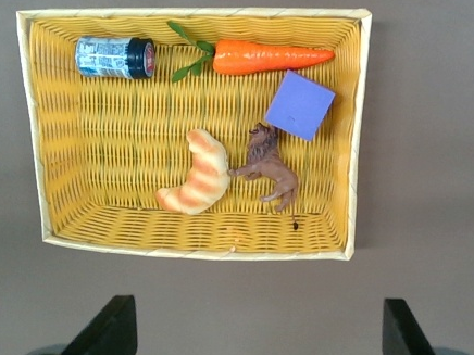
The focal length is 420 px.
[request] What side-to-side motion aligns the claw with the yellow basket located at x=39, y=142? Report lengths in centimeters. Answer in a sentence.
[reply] With respect to the gripper tips, the lateral displacement of the yellow basket located at x=39, y=142 is 28.5 cm to the left.
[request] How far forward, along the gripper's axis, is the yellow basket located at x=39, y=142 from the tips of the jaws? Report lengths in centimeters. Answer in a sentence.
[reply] In the gripper's forward direction, the gap from the tips to the yellow basket located at x=39, y=142 measures 34.0 cm.
